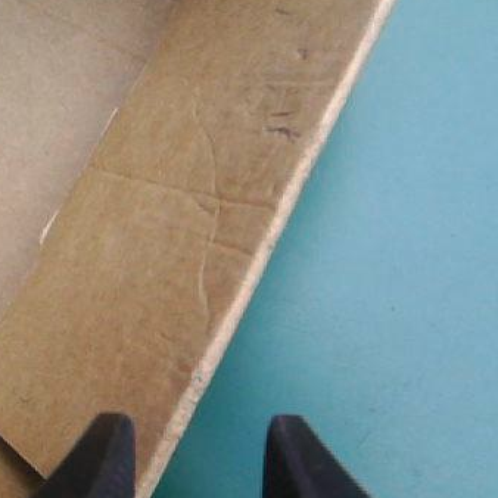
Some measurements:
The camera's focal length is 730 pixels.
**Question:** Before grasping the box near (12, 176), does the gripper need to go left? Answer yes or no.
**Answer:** yes

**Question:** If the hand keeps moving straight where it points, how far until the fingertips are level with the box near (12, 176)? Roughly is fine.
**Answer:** about 0.18 m

